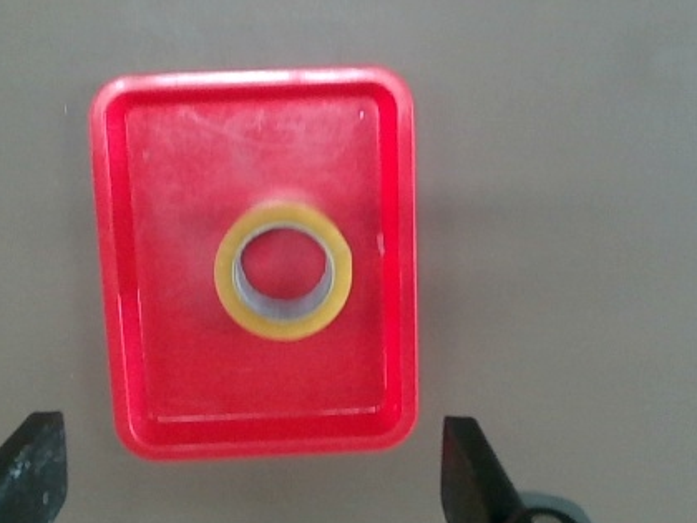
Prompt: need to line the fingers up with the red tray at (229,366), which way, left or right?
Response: left

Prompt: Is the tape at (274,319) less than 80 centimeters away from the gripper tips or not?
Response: Yes.

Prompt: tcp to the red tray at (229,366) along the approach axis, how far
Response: That'd be 16.0 inches.

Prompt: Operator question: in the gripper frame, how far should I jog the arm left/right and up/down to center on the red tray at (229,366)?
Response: It's 2.0 inches to the left and 5.5 inches down.

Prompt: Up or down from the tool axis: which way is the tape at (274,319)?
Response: To aim directly at the tape at (274,319), the end effector must shift, in its own frame, down.

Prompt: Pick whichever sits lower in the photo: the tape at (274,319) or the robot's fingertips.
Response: The robot's fingertips are lower in the photo.

